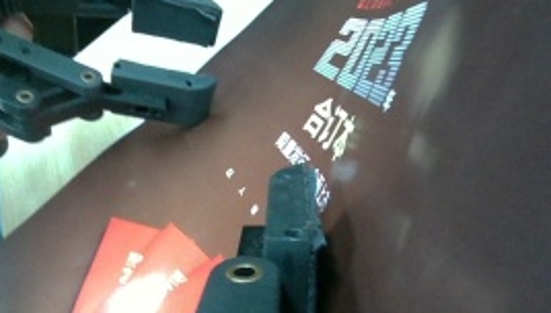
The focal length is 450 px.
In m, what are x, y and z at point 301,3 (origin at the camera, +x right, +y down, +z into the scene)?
(0.012, -0.067, 0.197)

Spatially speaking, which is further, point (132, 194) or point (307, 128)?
point (132, 194)

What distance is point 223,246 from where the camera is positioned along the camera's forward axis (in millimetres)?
162

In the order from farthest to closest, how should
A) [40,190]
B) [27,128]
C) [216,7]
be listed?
[40,190] → [216,7] → [27,128]

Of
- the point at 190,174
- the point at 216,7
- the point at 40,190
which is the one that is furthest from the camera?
the point at 40,190

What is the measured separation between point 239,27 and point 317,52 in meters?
0.121

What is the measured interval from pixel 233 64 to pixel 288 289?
144mm

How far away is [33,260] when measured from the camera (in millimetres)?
205

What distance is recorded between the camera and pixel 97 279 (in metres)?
0.182

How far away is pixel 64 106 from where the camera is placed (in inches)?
6.48

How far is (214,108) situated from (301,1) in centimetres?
6.0

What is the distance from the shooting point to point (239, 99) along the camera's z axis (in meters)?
0.195

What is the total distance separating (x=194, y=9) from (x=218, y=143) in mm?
65

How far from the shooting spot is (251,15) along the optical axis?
285 millimetres

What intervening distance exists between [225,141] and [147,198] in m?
0.042

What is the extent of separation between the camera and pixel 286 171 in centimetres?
11.7

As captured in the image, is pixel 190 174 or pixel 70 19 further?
pixel 70 19

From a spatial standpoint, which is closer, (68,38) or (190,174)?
(190,174)

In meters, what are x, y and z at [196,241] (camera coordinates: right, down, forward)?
(-0.030, 0.032, 0.168)

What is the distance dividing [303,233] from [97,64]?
0.298 metres

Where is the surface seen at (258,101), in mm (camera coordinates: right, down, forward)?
(-7, -23, 188)

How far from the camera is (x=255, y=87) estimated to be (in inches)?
7.55

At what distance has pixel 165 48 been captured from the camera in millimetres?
306
